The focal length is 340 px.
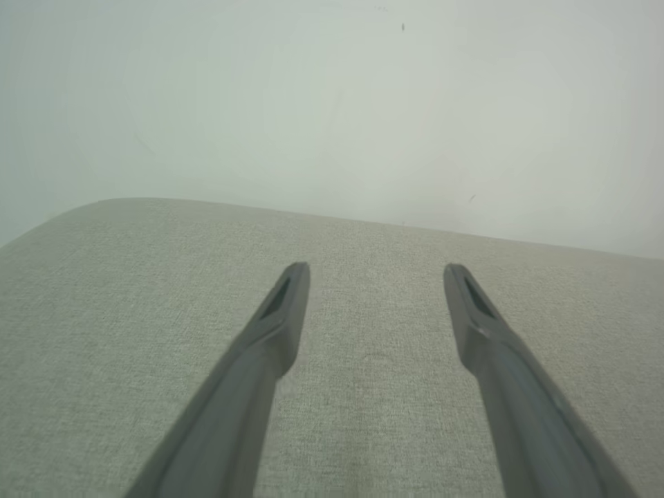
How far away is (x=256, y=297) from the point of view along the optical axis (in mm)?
280

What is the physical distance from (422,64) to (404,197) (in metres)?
0.222

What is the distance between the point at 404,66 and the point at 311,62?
0.144 metres

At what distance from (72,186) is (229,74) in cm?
36.2

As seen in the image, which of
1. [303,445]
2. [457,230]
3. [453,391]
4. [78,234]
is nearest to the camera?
[303,445]

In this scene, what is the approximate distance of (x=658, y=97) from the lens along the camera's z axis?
0.504m

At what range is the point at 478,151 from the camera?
566 millimetres

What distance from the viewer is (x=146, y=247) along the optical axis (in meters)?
0.341

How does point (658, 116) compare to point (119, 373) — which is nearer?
point (119, 373)

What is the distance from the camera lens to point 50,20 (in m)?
0.506

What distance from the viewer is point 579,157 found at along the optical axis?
56.2 cm

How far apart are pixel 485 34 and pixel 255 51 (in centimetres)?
35.2

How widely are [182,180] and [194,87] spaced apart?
0.532ft

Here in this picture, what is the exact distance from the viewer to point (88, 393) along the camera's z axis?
20.6 cm

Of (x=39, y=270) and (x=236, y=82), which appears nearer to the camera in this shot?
(x=39, y=270)

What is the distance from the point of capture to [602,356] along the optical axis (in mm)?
251

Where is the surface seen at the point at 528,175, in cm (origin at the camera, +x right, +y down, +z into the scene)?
(36.0, -13.5, 58.3)

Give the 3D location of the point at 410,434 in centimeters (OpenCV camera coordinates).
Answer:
(4.5, 10.6, 19.2)

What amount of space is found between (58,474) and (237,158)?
1.651 ft

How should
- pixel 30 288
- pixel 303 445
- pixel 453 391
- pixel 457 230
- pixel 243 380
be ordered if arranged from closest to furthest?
pixel 243 380, pixel 303 445, pixel 453 391, pixel 30 288, pixel 457 230

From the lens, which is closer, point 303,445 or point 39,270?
point 303,445

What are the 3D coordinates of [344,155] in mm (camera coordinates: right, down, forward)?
(22, -163, 582)

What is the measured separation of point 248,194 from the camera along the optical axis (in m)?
0.627
